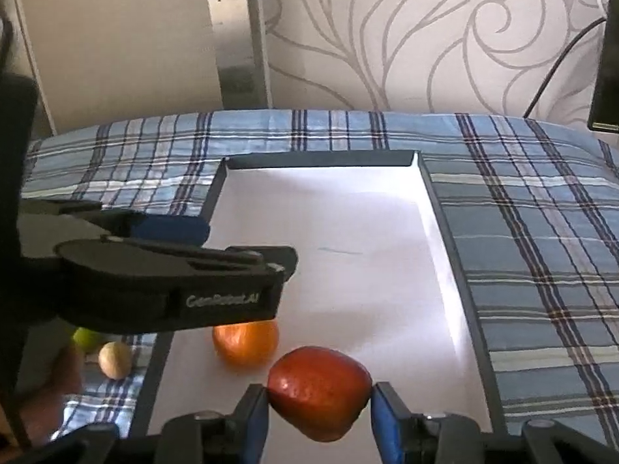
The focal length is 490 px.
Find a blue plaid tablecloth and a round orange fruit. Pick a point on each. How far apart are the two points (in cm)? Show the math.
Blue plaid tablecloth: at (569, 267), depth ≈ 34.5 cm
Round orange fruit: at (244, 343), depth ≈ 27.6 cm
Difference across the image ≈ 24.4 cm
Depth difference = 34.5 − 27.6 = 6.9 cm
Straight-line distance = √(difference across the image² + depth difference²) = √(24.4² + 6.9²) = 25.4 cm
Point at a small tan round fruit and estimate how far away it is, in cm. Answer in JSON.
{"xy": [115, 359], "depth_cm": 28.2}
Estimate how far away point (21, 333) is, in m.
0.125
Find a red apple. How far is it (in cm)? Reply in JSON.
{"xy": [320, 394], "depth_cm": 13.5}
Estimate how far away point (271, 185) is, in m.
0.420
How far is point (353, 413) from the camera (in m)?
0.137
